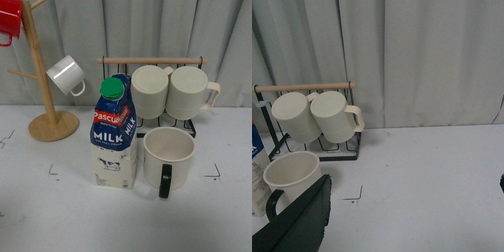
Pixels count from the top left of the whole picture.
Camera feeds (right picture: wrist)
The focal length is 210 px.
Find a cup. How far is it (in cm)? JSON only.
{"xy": [290, 176], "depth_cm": 41.3}
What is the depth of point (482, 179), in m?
0.454
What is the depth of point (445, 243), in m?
0.333
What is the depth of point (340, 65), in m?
0.500
